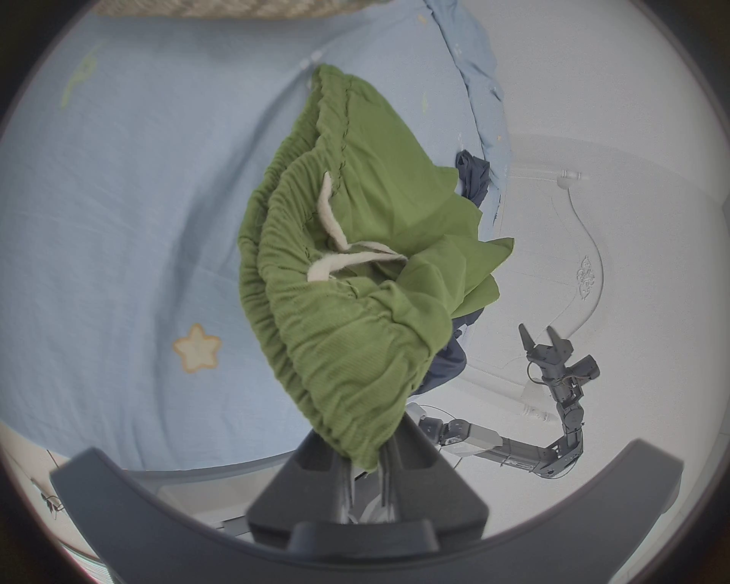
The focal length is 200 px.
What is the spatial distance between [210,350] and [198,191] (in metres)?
0.107

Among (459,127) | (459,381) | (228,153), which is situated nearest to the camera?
(228,153)

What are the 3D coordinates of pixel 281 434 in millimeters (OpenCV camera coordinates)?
(-94, 160, 183)

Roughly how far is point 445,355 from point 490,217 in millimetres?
770

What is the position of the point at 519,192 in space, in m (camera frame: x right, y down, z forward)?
(0.962, -0.620, 0.947)

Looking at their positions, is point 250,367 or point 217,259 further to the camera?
point 250,367

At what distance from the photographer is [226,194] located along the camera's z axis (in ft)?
0.334

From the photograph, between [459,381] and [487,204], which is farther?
[459,381]

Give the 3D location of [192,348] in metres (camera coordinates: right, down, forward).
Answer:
(-0.118, 0.039, 0.106)

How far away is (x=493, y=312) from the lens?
35.64 inches

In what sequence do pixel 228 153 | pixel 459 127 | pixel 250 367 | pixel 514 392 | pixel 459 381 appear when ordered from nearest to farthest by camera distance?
pixel 228 153, pixel 250 367, pixel 459 127, pixel 514 392, pixel 459 381

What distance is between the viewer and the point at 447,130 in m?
0.315

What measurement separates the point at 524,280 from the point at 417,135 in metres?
0.971

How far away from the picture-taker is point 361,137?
141mm

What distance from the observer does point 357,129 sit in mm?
135

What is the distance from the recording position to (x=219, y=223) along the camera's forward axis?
0.342 ft

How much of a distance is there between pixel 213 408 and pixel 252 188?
0.560ft

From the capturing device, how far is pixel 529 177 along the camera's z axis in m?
0.920

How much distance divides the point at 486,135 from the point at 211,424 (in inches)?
37.17

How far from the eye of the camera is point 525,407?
26.57 inches

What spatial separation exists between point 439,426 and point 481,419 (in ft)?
1.791

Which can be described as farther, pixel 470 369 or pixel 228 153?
pixel 470 369

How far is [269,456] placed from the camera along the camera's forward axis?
174mm
